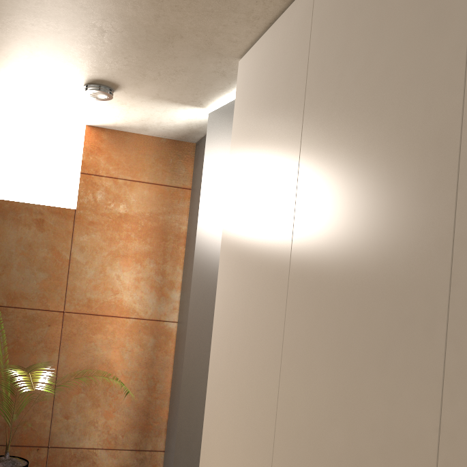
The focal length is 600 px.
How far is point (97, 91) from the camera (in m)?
3.44
